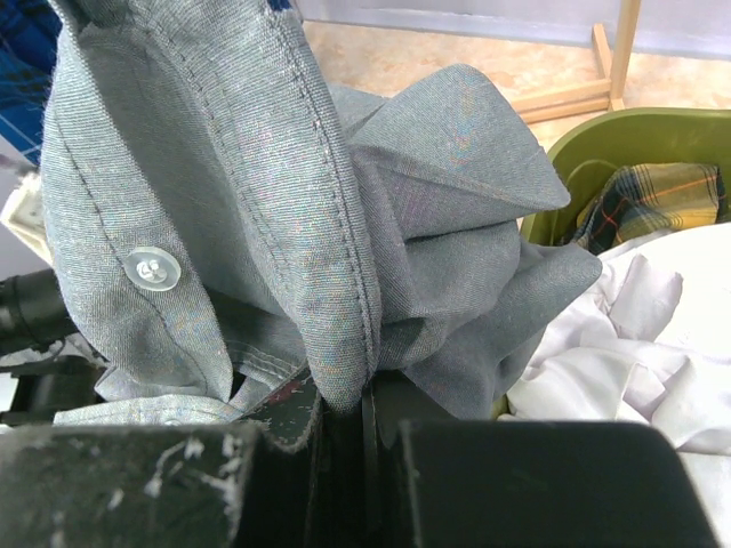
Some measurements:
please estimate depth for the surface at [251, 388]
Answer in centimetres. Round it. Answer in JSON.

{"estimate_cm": 14}

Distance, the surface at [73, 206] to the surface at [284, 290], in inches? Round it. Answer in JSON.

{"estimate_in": 2}

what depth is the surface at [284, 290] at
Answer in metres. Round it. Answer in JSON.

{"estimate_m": 0.09}

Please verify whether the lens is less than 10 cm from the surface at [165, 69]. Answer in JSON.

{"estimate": true}

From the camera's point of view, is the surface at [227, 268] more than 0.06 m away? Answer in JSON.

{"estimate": true}

